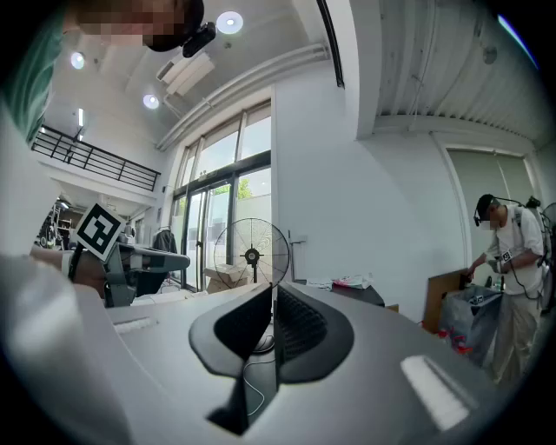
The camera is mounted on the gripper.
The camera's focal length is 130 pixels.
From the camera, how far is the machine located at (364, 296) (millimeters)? About 576 millimeters.
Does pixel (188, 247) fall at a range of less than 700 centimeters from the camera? yes
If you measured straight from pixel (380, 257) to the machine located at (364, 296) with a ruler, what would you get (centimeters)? It comes to 71.0 centimeters.
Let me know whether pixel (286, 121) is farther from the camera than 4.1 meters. no
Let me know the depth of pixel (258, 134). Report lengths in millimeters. Close to 2416 millimeters.
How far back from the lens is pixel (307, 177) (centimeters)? 150.0 centimeters, roughly.
